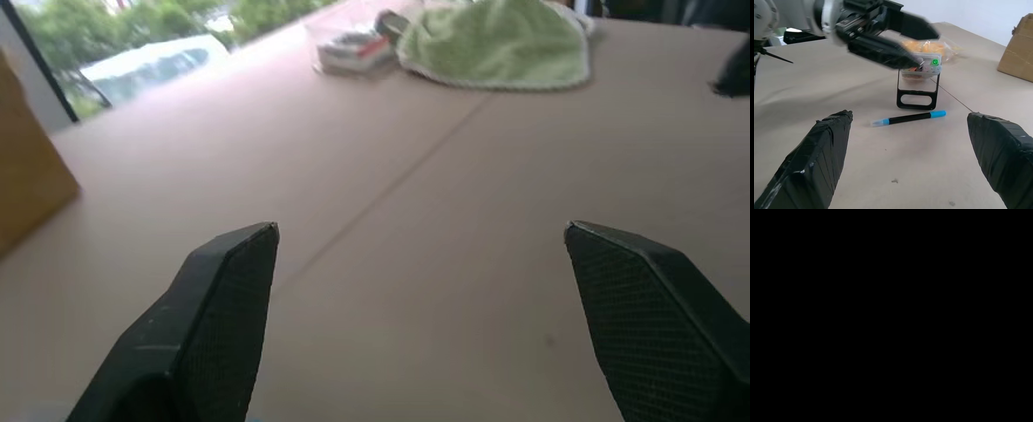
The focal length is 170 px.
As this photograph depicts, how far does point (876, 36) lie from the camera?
6.46 inches

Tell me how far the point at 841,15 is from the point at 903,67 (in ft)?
0.282

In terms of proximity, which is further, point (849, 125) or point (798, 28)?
point (798, 28)

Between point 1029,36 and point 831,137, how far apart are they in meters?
0.499

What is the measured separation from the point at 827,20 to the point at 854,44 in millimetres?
42

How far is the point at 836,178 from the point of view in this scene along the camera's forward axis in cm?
7.6

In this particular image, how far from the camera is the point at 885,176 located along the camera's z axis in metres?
0.237

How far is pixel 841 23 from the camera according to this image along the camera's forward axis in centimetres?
16.7

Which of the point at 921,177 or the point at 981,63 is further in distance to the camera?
the point at 981,63

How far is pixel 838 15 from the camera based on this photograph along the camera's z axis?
0.176 m

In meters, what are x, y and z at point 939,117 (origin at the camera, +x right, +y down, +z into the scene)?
(0.092, 0.026, 0.328)

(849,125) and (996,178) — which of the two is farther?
(849,125)

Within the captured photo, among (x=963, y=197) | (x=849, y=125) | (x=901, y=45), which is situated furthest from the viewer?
(x=963, y=197)

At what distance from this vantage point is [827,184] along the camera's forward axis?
67 mm

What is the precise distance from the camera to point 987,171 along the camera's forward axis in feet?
0.255

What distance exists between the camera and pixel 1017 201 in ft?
0.205

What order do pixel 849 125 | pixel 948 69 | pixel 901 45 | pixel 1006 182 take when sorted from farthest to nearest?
pixel 948 69
pixel 901 45
pixel 849 125
pixel 1006 182

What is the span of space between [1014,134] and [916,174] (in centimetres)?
19.3

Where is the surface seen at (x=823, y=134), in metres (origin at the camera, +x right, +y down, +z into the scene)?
(-0.027, 0.012, 0.068)

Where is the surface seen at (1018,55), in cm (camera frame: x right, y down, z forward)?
(31.5, -12.2, 42.0)

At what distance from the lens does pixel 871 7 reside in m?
0.182

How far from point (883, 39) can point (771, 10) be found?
124 millimetres
